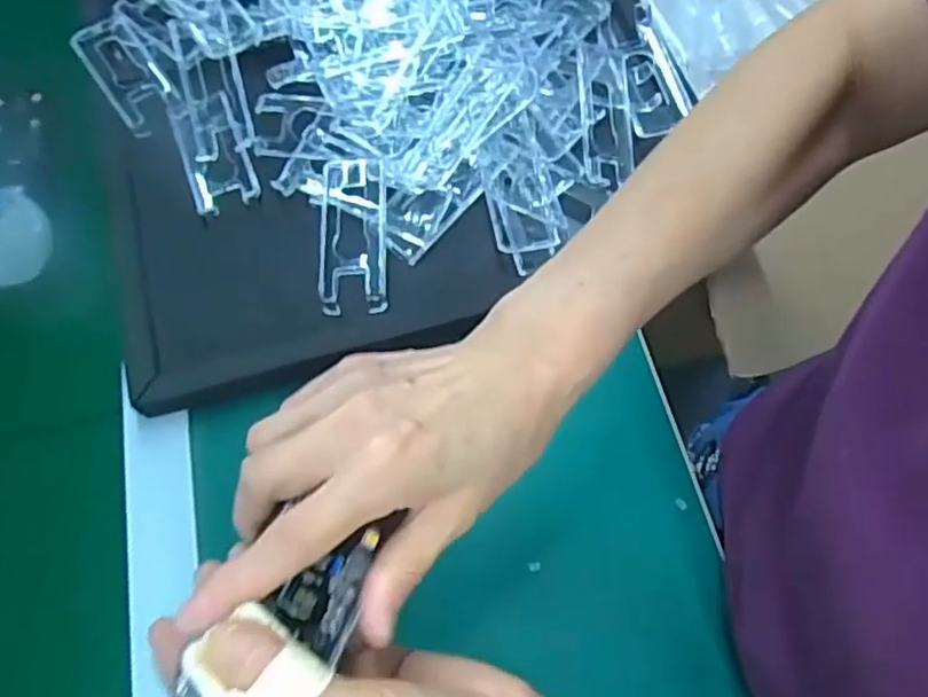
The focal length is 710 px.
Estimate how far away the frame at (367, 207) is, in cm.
47.9
